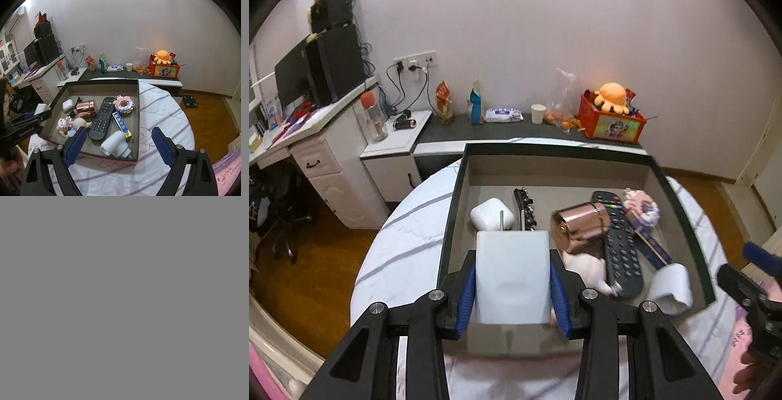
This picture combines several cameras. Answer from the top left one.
Q: Would you mind estimating how wide the long black remote control at 101,119 is?
[a] 0.010 m
[b] 0.021 m
[c] 0.084 m
[d] 0.042 m
A: [d]
